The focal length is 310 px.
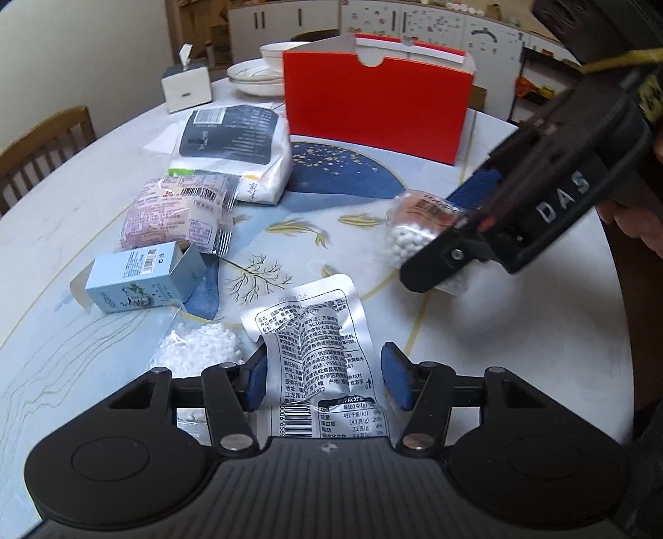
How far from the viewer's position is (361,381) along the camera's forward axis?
0.14 m

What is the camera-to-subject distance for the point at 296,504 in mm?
42

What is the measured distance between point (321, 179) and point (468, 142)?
229 millimetres

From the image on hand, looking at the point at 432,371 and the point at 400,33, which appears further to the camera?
the point at 400,33

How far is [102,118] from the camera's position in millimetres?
836

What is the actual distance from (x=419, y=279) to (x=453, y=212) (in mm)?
64

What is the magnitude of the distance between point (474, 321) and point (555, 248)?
137 mm

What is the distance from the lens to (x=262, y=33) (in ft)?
5.96

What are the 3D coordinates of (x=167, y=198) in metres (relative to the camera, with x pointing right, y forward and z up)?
(-0.116, 0.199, 0.056)

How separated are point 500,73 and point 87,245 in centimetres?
208.7

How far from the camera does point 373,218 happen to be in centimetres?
24.7

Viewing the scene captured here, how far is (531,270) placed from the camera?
0.21 m

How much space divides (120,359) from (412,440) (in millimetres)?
183

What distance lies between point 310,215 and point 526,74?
196.5 centimetres

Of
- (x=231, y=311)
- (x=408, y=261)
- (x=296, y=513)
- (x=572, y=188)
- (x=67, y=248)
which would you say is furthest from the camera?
(x=67, y=248)

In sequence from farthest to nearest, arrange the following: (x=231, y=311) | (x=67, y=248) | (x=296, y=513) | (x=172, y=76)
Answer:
(x=172, y=76) > (x=67, y=248) > (x=231, y=311) > (x=296, y=513)

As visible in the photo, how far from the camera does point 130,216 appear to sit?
194 mm

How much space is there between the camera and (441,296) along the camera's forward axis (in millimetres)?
197

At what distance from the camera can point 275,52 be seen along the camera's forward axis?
39.5cm

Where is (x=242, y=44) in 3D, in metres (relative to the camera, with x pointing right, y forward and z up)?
(-0.702, 1.950, 1.900)

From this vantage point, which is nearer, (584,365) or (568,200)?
(568,200)

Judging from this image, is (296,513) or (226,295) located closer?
(296,513)

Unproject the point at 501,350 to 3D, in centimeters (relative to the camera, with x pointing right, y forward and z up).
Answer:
(10.9, 16.9, -4.7)
